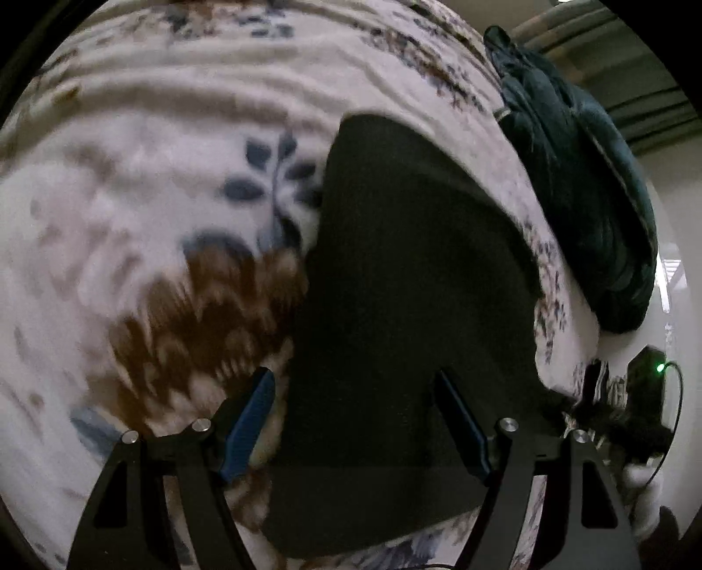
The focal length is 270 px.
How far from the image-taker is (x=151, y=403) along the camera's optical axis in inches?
3.70

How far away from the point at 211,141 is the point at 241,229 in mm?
62

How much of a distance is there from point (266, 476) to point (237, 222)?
13.6 centimetres

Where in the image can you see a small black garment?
(408, 315)

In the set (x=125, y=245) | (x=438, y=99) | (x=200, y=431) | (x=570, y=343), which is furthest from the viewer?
(x=570, y=343)

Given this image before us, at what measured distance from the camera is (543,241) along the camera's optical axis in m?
0.374

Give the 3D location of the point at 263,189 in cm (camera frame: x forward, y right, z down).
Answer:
(13.9, -5.2, -6.1)

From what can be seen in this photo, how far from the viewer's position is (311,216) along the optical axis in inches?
6.04

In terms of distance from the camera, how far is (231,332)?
0.397 feet

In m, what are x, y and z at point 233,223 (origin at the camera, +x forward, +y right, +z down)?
(0.128, -0.064, -0.038)

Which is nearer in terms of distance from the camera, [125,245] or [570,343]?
[125,245]

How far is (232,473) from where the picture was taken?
0.195 feet

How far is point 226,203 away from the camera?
0.127m

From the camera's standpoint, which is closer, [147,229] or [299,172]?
[147,229]

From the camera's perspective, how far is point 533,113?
14.96 inches

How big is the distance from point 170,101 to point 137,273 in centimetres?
11.6

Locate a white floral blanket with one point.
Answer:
[131,183]

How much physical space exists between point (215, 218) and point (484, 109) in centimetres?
47.3

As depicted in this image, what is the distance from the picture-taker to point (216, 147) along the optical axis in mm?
126
